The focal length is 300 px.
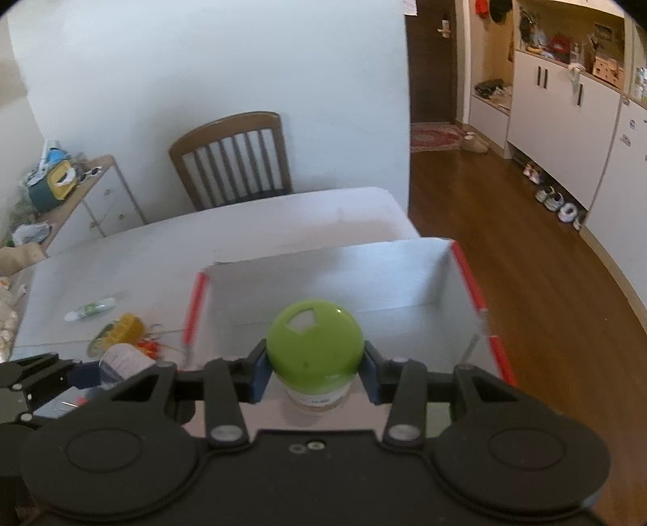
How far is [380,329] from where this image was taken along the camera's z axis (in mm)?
360

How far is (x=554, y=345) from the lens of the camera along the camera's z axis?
0.99 metres

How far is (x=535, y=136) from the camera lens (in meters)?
1.55

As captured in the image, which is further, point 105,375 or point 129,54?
point 129,54

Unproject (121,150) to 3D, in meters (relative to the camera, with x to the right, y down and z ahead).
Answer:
(-0.858, -0.553, 1.027)

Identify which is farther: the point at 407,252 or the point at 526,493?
the point at 407,252

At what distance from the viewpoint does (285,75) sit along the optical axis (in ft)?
3.06

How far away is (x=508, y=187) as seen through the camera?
5.852 feet

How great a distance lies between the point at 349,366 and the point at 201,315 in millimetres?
219

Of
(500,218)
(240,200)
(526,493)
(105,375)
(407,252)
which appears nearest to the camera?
(526,493)

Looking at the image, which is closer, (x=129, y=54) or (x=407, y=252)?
(x=407, y=252)

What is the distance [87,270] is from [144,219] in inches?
33.56

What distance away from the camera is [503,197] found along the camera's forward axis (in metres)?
1.71

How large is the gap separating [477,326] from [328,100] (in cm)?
107.6

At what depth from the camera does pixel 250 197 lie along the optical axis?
1.25 meters

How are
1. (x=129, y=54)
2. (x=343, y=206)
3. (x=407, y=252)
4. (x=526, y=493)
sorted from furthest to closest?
(x=129, y=54), (x=343, y=206), (x=407, y=252), (x=526, y=493)

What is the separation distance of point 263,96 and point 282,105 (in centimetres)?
8.4

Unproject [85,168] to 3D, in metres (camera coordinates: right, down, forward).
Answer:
(-1.039, -0.486, 0.986)

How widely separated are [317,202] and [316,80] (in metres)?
0.72

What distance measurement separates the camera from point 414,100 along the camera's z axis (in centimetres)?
236.8

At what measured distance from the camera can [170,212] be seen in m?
1.30

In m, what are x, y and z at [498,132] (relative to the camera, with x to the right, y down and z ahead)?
(1.539, -1.217, 1.997)

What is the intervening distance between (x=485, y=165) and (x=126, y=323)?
248.9cm
